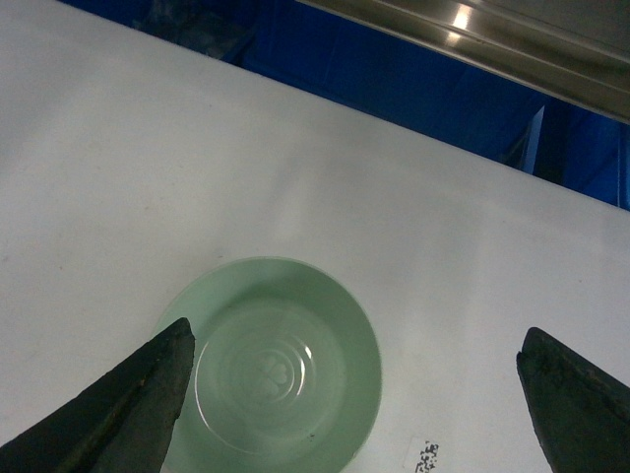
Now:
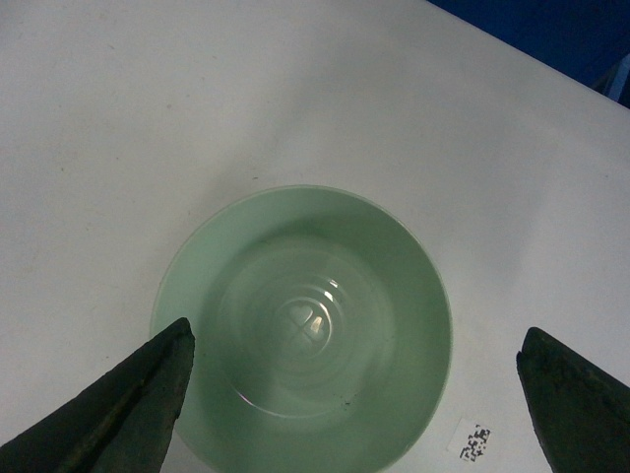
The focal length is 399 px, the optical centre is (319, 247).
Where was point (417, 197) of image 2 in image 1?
[353, 256]
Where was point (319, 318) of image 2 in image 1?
[282, 365]
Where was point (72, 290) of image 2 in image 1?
[71, 365]
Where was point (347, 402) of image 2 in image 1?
[312, 434]
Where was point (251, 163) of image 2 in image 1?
[215, 244]
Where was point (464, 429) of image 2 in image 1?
[416, 446]
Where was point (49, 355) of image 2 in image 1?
hidden
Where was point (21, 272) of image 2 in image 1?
[27, 355]
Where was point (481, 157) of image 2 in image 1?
[401, 218]
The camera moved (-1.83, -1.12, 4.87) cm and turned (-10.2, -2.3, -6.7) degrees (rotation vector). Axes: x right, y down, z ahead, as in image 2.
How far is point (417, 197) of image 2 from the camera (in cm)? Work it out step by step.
Match in image 1: (353, 256)
Lens distortion: small
Without the rotation = (353, 256) rotated by (10.2, 2.3, 6.7) degrees = (373, 189)
Shift in x = 373 - 417 = -44 px
Pixels from centre = 373 - 319 = 54 px
Depth = (focal length × move right - pixels from centre × move ahead) / shift = (399 × (-1.83) - 54 × 4.87) / (-44) = (-730.17 - 262.98) / (-44) = -993.15 / (-44) = 22.6 cm
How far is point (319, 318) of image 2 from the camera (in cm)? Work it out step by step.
Match in image 1: (282, 365)
Lens distortion: small
Without the rotation = (282, 365) rotated by (10.2, 2.3, 6.7) degrees = (290, 287)
Shift in y = 287 - 318 = -31 px
Pixels from centre = 287 - 247 = 40 px
Depth = (focal length × move down - pixels from centre × move ahead) / shift = (399 × (-1.12) - 40 × 4.87) / (-31) = (-446.88 - 194.8) / (-31) = -641.68 / (-31) = 20.7 cm
